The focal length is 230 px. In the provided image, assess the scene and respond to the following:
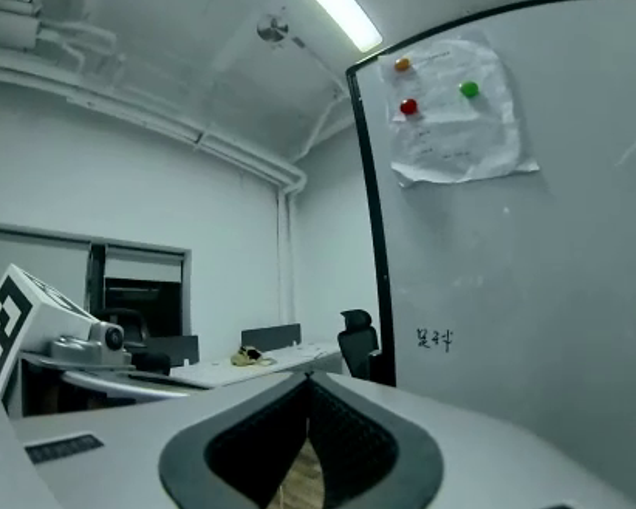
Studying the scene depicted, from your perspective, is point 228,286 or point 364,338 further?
point 228,286

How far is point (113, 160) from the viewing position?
1609 millimetres

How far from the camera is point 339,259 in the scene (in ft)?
8.837

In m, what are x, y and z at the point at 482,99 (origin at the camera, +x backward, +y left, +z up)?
(-0.278, -0.251, 0.237)

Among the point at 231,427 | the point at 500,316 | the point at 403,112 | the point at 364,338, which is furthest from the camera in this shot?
the point at 364,338

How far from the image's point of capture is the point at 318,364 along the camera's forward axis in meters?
2.152

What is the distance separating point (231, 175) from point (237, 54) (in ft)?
4.306

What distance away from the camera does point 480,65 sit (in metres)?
0.276

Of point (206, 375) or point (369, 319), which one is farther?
point (369, 319)

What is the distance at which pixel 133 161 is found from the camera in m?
1.755

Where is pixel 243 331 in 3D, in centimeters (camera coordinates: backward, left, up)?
(-216.1, 72.5, -75.7)

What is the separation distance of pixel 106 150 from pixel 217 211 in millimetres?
1252

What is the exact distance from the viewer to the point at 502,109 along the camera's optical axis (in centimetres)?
26.0

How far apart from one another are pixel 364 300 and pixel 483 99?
7.539 ft

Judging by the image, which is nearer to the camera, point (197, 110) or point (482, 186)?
point (482, 186)

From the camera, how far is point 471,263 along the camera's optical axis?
0.279m

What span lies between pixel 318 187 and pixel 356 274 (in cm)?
127.3

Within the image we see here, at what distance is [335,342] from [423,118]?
8.406 feet

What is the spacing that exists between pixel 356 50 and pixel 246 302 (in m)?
2.890

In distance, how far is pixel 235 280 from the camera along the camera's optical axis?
94.51 inches

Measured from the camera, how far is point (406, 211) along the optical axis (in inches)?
13.45

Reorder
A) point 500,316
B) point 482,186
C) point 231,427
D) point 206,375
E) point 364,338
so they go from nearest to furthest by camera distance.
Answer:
point 231,427 < point 500,316 < point 482,186 < point 206,375 < point 364,338

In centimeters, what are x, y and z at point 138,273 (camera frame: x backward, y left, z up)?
(-177.9, 160.3, -16.3)
